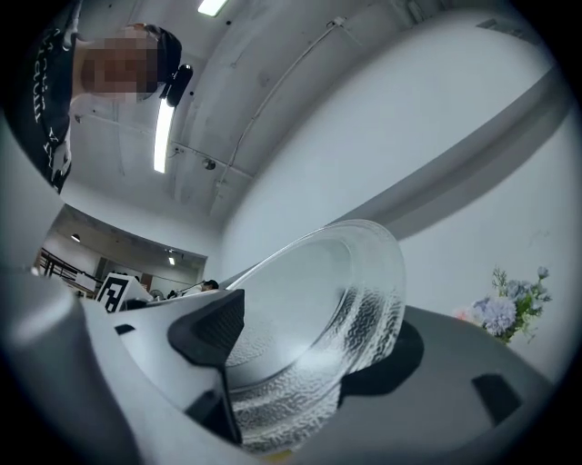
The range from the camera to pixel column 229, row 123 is 1.57 metres.
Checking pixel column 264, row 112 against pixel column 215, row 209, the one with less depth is pixel column 264, row 112.
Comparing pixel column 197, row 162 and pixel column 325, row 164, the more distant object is pixel column 197, row 162.
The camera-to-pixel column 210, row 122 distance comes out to 1.50 metres.
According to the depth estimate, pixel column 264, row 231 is 1.17 metres from the camera.
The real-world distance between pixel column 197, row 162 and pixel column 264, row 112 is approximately 1.42 metres.
